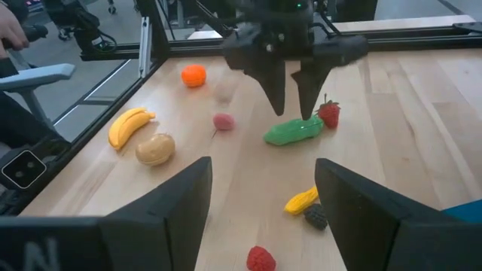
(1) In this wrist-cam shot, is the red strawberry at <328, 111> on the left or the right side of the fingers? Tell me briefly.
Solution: To center on the red strawberry at <328, 111>, the arm must translate right.
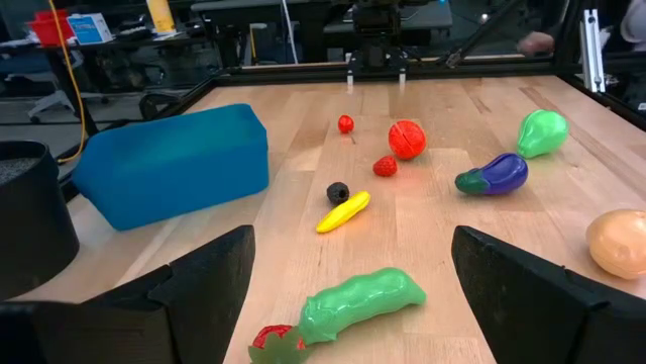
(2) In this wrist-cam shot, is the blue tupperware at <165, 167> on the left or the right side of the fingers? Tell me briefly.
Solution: To center on the blue tupperware at <165, 167>, the arm must translate left.
